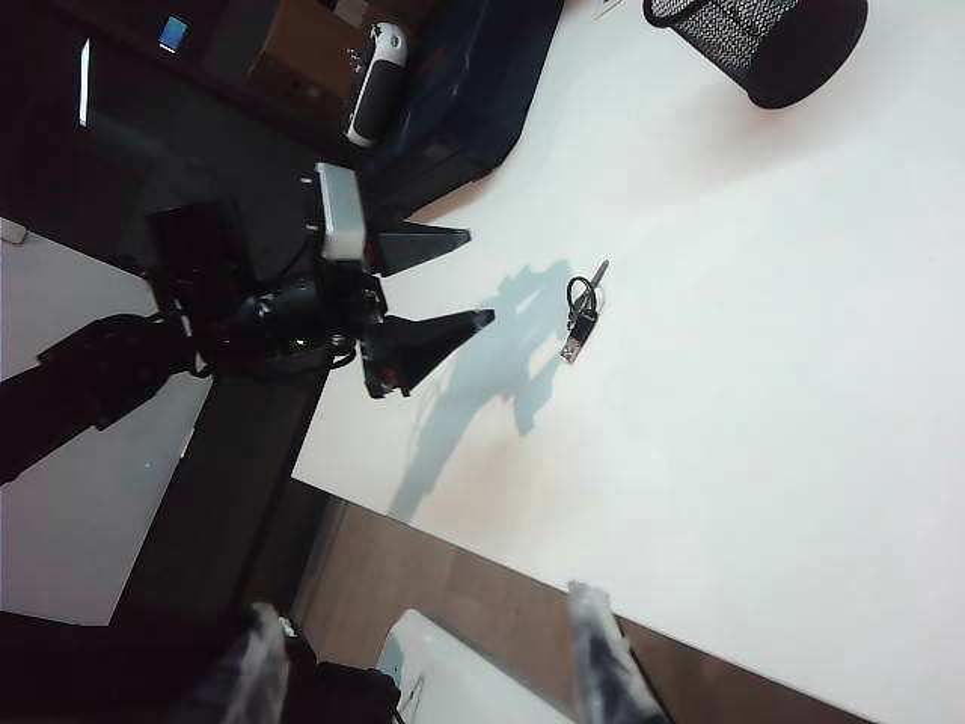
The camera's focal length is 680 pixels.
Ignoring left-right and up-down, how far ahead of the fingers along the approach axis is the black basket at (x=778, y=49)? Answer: Approximately 39.2 cm.
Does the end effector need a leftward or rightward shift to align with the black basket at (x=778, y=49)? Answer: Right.
